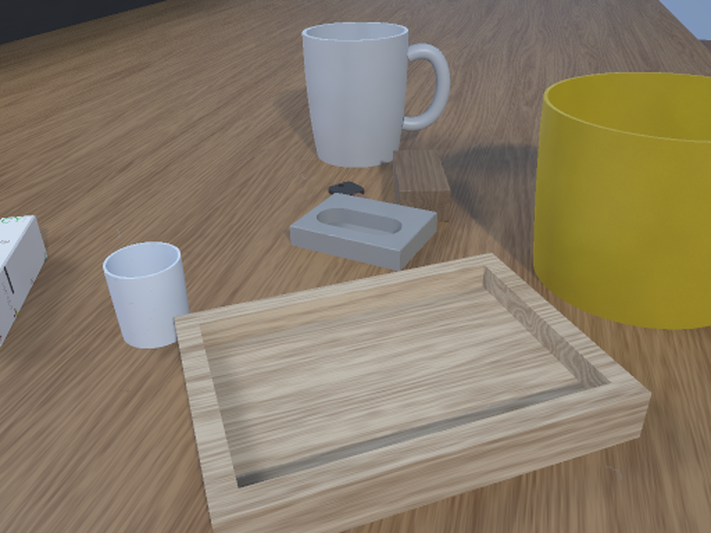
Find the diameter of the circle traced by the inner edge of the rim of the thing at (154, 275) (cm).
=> 2.8 cm
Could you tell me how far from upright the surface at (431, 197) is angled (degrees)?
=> 2 degrees
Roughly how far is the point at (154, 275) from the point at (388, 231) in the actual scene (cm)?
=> 13.8 cm
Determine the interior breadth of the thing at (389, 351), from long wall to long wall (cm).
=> 8.4 cm
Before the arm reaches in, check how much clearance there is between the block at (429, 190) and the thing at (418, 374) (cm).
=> 7.2 cm
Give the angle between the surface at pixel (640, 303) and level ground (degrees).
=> 85 degrees
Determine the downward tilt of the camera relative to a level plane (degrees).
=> 30 degrees
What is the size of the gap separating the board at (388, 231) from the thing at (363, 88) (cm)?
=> 6.8 cm
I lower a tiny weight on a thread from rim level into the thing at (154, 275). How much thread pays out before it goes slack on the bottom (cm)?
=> 2.9 cm
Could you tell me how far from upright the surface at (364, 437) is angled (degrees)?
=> 90 degrees
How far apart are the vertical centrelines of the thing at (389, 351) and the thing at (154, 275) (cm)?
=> 10.8 cm
